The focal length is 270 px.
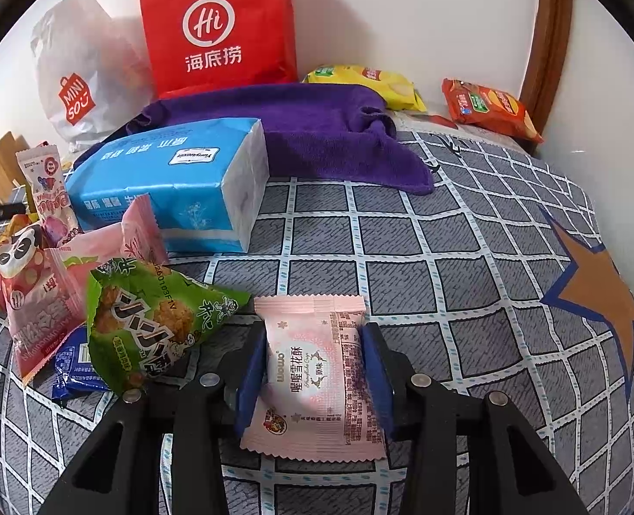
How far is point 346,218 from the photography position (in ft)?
0.58

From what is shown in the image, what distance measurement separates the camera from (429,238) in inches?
6.47

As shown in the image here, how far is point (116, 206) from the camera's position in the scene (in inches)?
4.88

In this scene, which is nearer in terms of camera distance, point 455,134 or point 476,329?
point 476,329

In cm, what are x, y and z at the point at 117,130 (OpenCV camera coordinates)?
(-27.4, -17.6, 26.2)

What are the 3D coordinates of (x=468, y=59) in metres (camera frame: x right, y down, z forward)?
(0.281, -0.370, 0.334)

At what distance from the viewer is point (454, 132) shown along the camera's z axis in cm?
30.7

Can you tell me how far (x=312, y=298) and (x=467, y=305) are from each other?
8.7 cm

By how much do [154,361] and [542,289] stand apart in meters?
0.22

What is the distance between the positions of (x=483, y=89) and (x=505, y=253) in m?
0.40

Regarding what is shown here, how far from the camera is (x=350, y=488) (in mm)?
72

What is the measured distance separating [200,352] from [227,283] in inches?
1.62

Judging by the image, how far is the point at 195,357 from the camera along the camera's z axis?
114 millimetres

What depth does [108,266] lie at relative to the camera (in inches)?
2.93

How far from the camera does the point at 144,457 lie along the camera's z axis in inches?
1.67

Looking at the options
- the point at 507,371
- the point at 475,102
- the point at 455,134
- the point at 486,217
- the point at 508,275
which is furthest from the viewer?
the point at 475,102

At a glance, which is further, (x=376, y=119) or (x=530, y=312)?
(x=376, y=119)

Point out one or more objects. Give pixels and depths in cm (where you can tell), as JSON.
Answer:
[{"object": "grey checked quilt", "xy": [462, 244], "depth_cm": 15.8}, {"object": "folded purple terry cloth", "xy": [310, 136], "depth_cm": 18.5}, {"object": "puffed green crinkle-film packet", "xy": [150, 318]}, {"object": "soft blue plastic-wrapped tissue brick", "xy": [176, 184], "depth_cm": 11.6}]
